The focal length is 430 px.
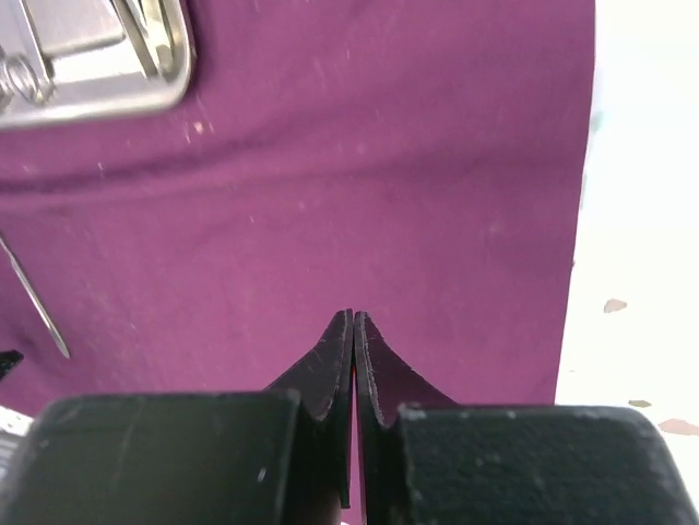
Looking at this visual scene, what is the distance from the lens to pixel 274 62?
0.666 feet

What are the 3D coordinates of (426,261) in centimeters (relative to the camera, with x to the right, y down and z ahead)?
(3.5, -0.4, 22.0)

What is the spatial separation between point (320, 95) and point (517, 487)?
0.200 metres

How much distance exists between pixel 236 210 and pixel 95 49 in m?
0.115

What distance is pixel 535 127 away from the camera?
0.174 metres

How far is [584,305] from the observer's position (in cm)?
20.0

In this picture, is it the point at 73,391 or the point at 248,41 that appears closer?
the point at 248,41

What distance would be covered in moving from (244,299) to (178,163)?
9.3 centimetres

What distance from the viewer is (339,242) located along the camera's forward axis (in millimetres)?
235

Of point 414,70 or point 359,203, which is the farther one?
point 359,203

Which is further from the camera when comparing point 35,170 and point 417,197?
point 35,170

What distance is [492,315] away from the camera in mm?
220

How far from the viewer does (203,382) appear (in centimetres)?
34.1

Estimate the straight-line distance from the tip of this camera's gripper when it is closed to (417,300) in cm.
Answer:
8.9

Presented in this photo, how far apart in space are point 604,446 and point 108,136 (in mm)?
305

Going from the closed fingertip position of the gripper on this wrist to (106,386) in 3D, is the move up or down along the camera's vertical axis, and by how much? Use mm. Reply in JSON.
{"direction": "down", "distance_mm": 94}

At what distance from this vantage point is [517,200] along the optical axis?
0.190m

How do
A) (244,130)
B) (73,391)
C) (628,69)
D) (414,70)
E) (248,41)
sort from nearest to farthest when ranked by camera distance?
1. (628,69)
2. (414,70)
3. (248,41)
4. (244,130)
5. (73,391)

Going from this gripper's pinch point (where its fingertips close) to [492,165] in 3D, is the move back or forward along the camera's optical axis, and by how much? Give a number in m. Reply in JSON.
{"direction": "forward", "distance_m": 0.038}

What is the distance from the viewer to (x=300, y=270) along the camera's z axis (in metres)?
0.254

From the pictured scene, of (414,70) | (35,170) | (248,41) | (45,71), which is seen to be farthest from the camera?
(35,170)

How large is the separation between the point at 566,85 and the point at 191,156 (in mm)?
195

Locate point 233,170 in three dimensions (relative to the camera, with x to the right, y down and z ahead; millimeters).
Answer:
(-70, -55, 240)

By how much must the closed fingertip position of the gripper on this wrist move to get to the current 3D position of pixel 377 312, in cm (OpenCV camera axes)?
(1.2, 0.7, 9.7)

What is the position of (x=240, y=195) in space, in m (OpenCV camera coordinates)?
(-0.067, -0.042, 0.245)

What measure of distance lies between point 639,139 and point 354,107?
11.8 centimetres

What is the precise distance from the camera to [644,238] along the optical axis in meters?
0.178
